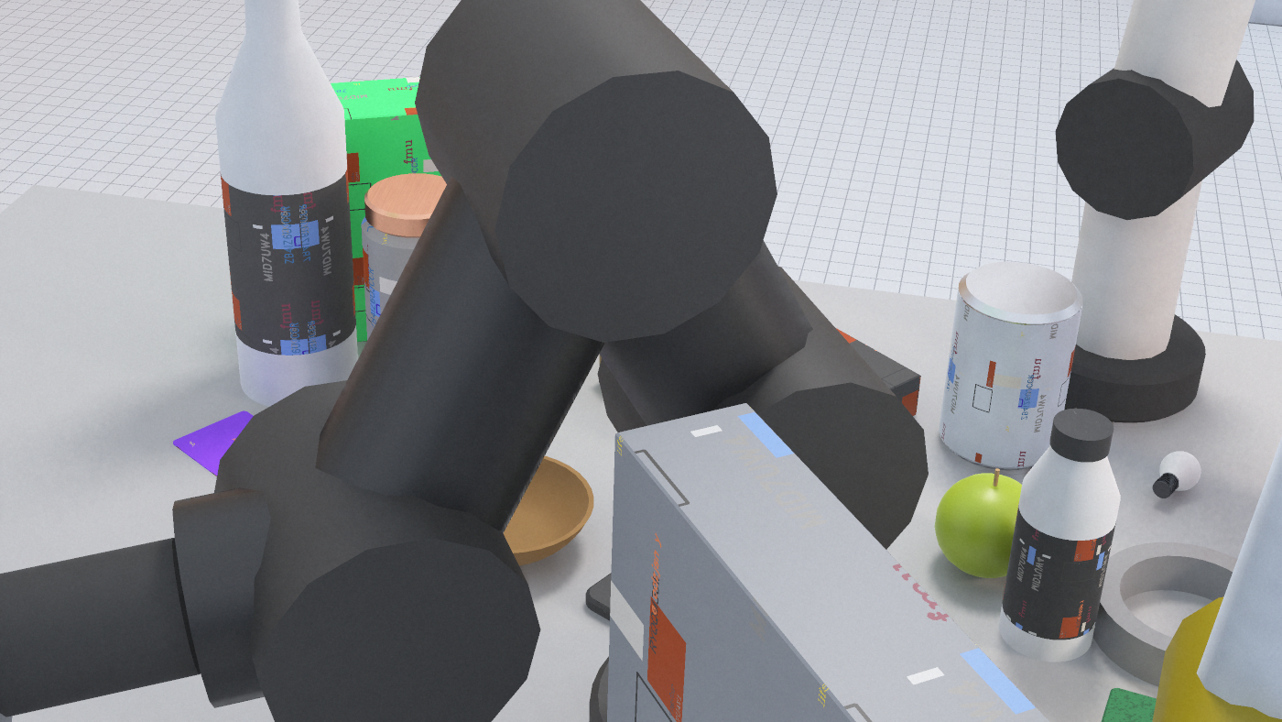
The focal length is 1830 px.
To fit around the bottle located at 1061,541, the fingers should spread 4.9 cm.
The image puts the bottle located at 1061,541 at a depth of 93.1 cm.
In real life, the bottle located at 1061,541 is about 14.0 cm long.
